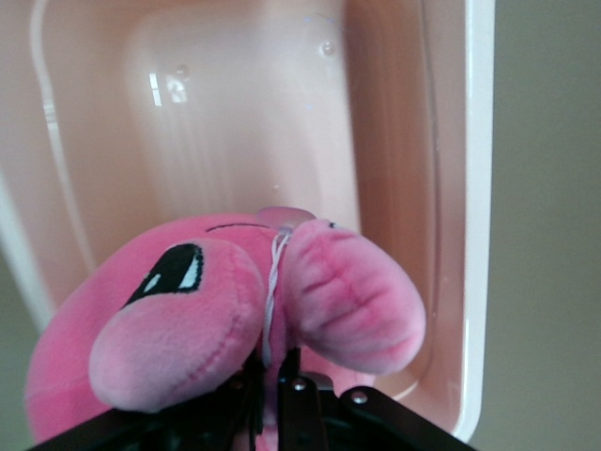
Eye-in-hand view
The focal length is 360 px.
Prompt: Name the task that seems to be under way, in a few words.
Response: moving a plush toy into or out of a bin

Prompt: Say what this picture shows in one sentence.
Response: A black gripper holds a pink plush toy with a black-and-white embroidered eye over a pale pink plastic bin.

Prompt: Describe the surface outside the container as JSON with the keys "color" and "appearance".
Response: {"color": "grey-green", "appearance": "plain"}

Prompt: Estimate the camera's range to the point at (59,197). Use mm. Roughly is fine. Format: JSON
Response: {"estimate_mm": 245}

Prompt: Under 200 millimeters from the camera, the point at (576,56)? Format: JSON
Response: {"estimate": false}

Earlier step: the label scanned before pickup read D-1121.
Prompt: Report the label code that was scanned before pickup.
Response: D-1121

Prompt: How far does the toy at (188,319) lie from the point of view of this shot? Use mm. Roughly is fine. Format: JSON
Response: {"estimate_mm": 99}

